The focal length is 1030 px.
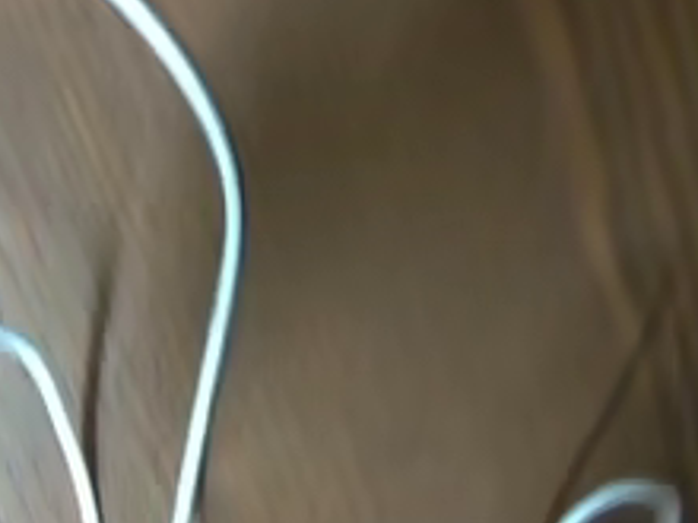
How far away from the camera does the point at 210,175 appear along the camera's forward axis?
0.21 metres

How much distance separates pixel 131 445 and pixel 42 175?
0.06 metres

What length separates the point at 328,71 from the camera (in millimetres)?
214

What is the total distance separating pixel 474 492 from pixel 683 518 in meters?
0.05

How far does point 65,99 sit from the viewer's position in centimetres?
20.0

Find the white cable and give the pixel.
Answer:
(233,201)

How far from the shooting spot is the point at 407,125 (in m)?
0.22

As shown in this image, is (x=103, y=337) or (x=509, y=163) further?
(x=509, y=163)

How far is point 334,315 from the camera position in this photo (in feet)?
0.72

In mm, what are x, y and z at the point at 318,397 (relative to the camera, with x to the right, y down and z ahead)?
(-7, 29, 220)

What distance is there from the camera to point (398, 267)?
22.2 centimetres

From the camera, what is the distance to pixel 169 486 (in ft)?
0.69

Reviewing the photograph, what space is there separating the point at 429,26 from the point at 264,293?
66 mm

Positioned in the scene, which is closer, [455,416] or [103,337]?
[103,337]

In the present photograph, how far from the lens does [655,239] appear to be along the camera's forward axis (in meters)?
0.24

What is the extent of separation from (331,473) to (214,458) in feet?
0.09

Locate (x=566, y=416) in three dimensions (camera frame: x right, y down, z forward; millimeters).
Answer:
(48, 35, 236)
